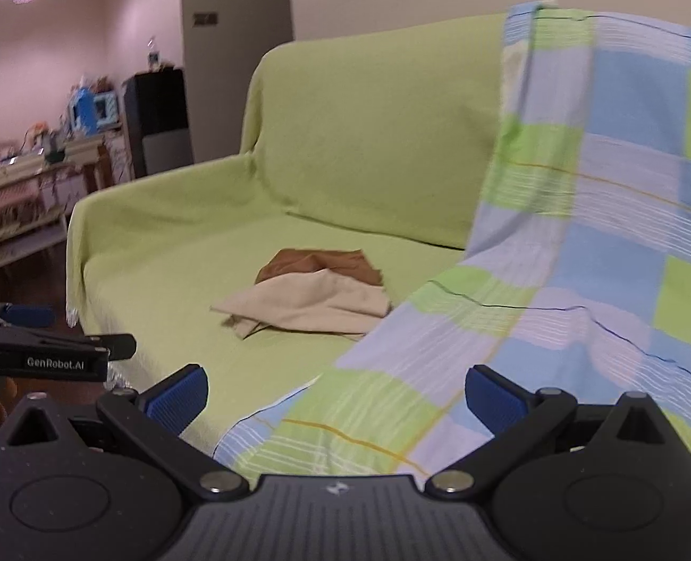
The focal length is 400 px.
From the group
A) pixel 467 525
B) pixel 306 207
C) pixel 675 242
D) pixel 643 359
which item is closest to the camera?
pixel 467 525

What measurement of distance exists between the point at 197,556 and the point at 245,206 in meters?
1.039

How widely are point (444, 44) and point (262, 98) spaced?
0.489 metres

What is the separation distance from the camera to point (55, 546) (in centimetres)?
3.4

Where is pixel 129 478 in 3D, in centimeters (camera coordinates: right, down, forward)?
(-3.6, 3.3, 5.3)

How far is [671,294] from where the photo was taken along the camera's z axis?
1.250 ft

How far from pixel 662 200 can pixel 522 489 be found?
0.546 m

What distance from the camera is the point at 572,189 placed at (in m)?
0.481

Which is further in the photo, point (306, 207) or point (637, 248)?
point (306, 207)

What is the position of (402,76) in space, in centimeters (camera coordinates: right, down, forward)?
(10.5, -37.6, 65.8)

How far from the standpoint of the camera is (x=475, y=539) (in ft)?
0.144

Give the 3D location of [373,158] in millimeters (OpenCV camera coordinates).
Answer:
(54, -237, 743)

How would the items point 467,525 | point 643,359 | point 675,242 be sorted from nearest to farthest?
point 467,525 < point 643,359 < point 675,242

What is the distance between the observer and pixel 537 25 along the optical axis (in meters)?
0.470

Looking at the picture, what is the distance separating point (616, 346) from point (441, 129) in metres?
0.470

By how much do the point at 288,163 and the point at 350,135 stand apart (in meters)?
0.193

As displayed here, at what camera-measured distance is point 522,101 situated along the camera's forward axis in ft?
1.652

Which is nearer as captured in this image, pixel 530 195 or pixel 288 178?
pixel 530 195

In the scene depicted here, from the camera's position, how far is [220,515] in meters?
0.049

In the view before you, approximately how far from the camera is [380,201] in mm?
761

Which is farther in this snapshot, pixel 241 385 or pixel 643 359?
pixel 241 385

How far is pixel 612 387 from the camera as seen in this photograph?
0.265 m

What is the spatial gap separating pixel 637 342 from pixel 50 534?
431 millimetres
